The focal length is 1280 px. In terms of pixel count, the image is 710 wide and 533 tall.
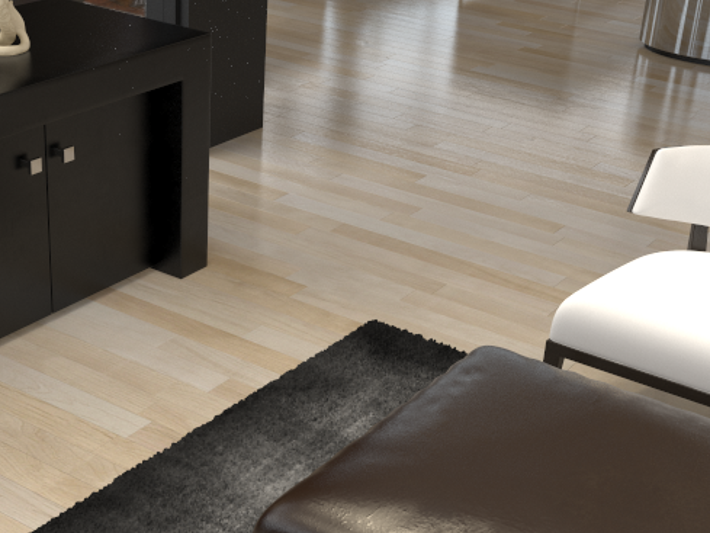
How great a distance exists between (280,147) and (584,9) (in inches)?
124

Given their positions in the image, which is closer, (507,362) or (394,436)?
(394,436)

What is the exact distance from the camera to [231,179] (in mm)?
4729

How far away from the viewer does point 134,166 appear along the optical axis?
3.71 metres

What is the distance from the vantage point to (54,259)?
353 cm

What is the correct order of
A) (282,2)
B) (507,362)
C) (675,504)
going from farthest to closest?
1. (282,2)
2. (507,362)
3. (675,504)

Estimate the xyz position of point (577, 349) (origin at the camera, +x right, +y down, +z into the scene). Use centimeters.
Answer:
(51, 19, 299)

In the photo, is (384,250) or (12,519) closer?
(12,519)

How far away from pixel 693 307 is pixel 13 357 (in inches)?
68.8

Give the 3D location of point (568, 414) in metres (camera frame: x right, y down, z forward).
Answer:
(0.39, 0.27, 2.39)

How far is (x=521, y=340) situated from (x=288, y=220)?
1065 mm

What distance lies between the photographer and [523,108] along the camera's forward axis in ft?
18.9

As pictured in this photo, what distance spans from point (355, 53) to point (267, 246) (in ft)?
8.08

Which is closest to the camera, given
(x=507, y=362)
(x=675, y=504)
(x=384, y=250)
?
(x=675, y=504)

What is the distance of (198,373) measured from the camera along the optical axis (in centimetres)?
339

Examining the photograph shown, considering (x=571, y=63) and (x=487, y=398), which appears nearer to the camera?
(x=487, y=398)

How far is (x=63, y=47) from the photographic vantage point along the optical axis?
3482 millimetres

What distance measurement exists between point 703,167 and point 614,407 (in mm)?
1035

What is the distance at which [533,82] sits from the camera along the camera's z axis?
6153 mm

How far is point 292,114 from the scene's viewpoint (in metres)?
5.48

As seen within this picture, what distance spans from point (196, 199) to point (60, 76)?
29.3 inches

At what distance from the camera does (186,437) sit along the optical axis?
307 cm

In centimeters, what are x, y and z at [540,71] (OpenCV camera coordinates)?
(89, -94, 632)
